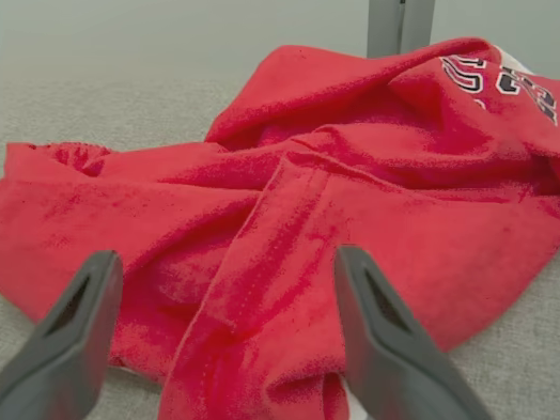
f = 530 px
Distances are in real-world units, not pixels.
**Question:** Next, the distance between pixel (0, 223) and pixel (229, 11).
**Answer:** approximately 611 millimeters

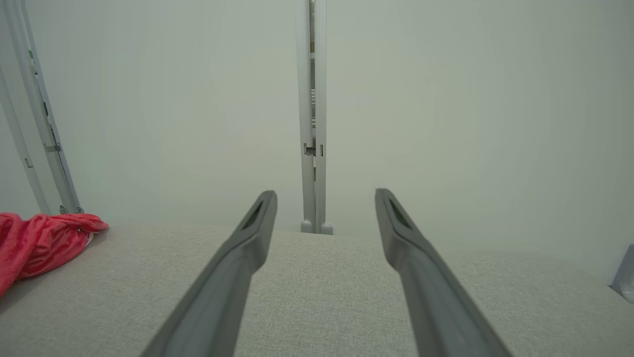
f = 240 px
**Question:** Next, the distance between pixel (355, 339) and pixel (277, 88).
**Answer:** approximately 659 millimeters

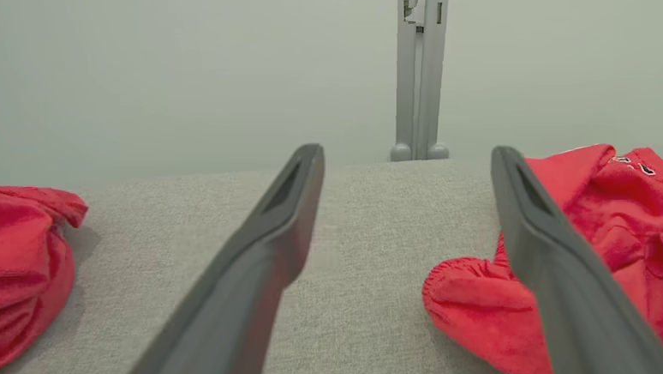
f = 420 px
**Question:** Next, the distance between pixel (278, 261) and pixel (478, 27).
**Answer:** approximately 697 millimeters

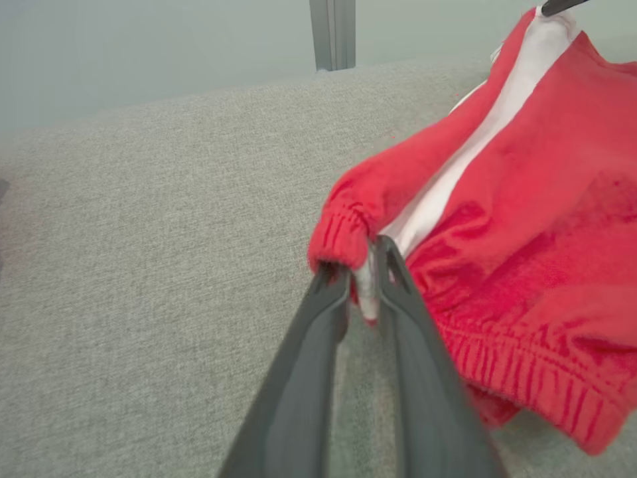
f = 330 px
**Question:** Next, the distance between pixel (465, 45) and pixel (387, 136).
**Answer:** approximately 582 millimeters

